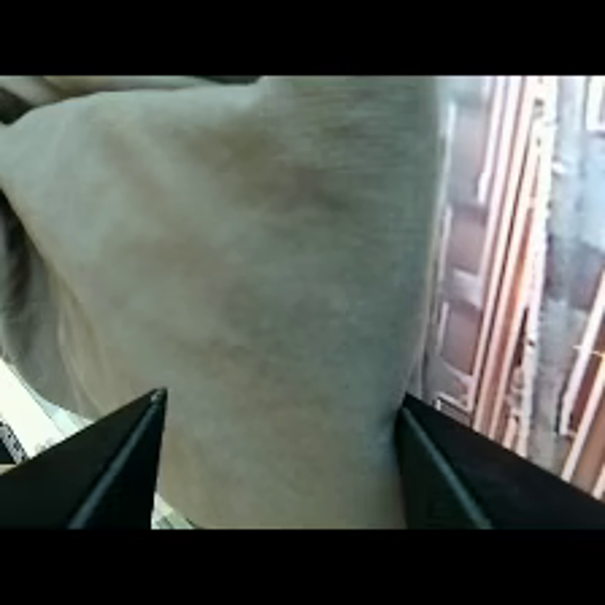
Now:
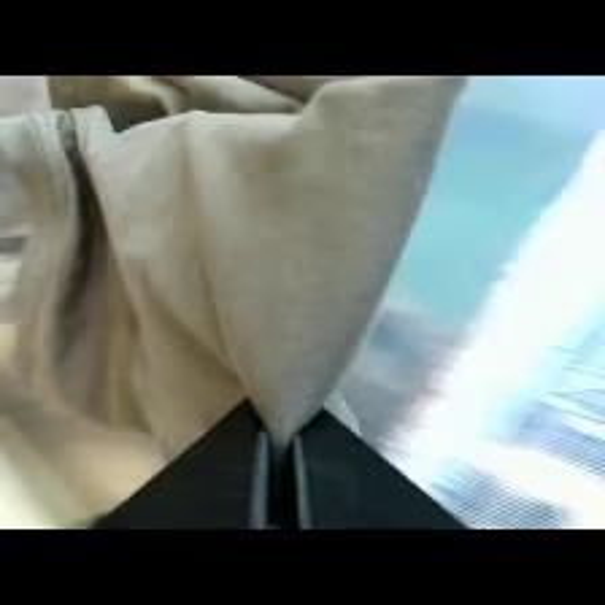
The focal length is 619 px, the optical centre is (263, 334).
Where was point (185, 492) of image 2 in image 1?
on the gripper
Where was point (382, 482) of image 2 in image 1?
on the gripper
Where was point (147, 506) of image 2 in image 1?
on the gripper
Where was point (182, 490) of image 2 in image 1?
on the gripper
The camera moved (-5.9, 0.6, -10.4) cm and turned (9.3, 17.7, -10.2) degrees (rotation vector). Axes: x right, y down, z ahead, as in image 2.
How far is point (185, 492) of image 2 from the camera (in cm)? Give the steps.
Match in image 1: it moves with the camera, so can't triangulate
Depth ≈ 10.7 cm
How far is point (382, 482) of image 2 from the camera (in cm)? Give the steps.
Match in image 1: it moves with the camera, so can't triangulate
Depth ≈ 11.2 cm
